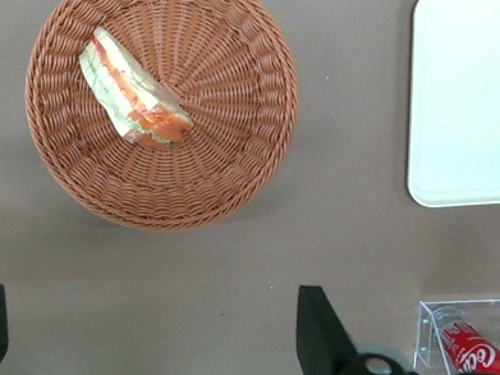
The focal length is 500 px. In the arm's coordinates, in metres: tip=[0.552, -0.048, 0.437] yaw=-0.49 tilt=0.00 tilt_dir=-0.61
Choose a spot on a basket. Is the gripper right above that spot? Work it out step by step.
Basket: at (205, 37)
Where the gripper would land: (177, 127)
Gap right in the picture ~ 0.031 m
Gap up in the picture ~ 0.093 m
Picture right, in the arm's axes = (cos(yaw), sin(yaw)) = (cos(-0.49), sin(-0.49)) = (0.882, -0.471)
Picture up, in the arm's axes = (-sin(yaw), cos(yaw)) = (0.471, 0.882)
Move = gap right * picture right + gap up * picture up = 0.031 * (0.882, -0.471) + 0.093 * (0.471, 0.882) = (0.071, 0.067) m
Goal = tip + move = (0.552, -0.048) + (0.071, 0.067) = (0.623, 0.019) m
Length of the move = sqrt(0.071**2 + 0.067**2) = 0.098 m
Lined up (within 0.02 m)? 0.098 >= 0.02, so no
